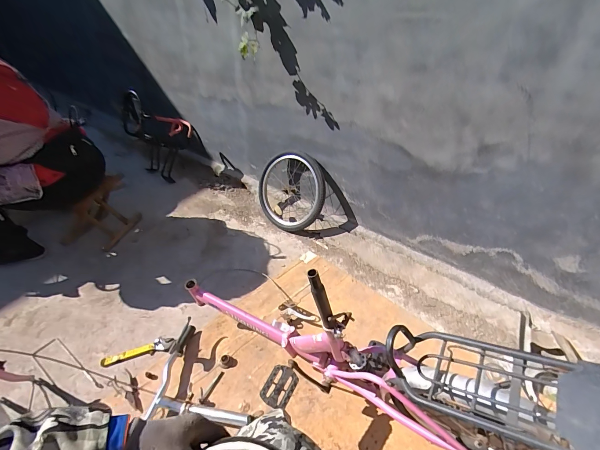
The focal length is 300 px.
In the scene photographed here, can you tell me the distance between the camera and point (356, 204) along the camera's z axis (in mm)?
1484

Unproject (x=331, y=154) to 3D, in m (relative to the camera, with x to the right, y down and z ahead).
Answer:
(0.149, -0.339, 1.458)

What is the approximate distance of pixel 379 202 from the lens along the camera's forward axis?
55.24 inches

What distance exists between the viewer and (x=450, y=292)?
1.261 metres

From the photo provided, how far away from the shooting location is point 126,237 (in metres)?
1.517

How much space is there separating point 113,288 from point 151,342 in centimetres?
37.8

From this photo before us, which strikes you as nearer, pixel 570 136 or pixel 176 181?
pixel 570 136

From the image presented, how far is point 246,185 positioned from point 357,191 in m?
0.765

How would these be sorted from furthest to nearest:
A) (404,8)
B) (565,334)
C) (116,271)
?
(116,271), (565,334), (404,8)

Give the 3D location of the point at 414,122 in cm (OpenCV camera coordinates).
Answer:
(43.6, -38.9, 115.6)

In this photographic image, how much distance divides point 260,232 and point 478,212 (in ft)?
3.335

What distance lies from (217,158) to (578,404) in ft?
6.279

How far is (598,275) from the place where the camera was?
3.243ft

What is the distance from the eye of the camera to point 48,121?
3.724ft

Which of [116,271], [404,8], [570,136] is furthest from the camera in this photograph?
[116,271]

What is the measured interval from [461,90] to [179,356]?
1.311m

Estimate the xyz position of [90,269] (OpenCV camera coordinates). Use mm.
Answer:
(-979, 207, 1421)

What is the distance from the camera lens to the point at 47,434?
34.6 cm

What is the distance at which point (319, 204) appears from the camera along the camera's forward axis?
1573 mm

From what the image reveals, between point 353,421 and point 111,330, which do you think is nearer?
point 353,421

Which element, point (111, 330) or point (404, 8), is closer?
point (404, 8)

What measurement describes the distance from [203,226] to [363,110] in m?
1.003

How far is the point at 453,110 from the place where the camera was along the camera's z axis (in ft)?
3.465
